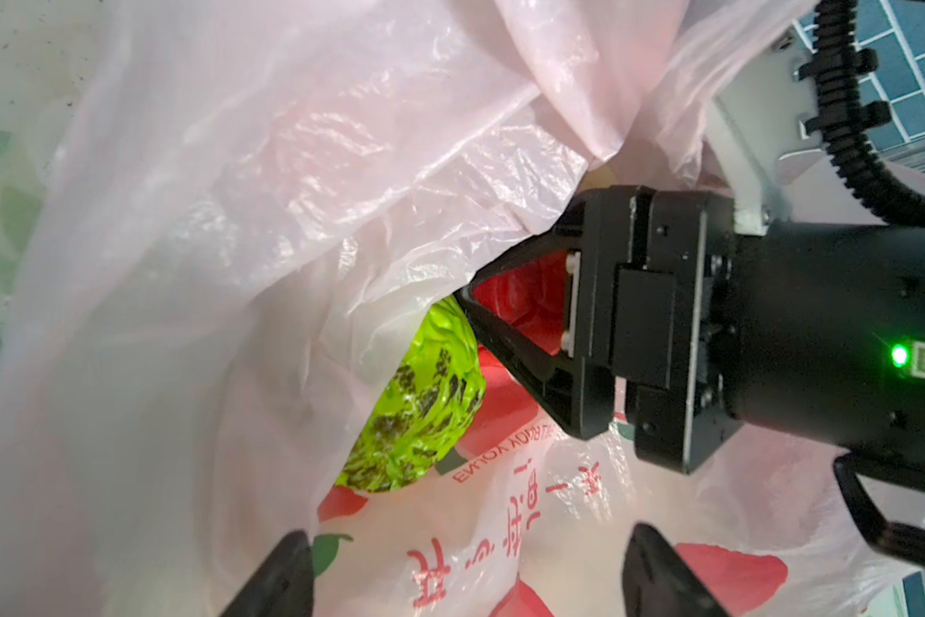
Query: To stretch a string straight from the camera to one object, which needs the longer string, the green fruit at pixel (420, 408) or the green lamp at pixel (899, 356)?
Result: The green fruit.
Query: If this photo were printed on thin paper and viewed through the back against a light, would the green fruit at pixel (420, 408) appear to the right or left of the green lamp at pixel (899, 356)?
Result: Right.
Query: If the green lamp at pixel (899, 356) were picked up and set down right beside the green fruit at pixel (420, 408), would it have moved mostly away from the camera or toward the camera?
Result: Away from the camera.
Query: When the wrist drifts right in the image from above the green lamp at pixel (899, 356), is it going away from or toward the green fruit at pixel (420, 408)?
Result: Away from.
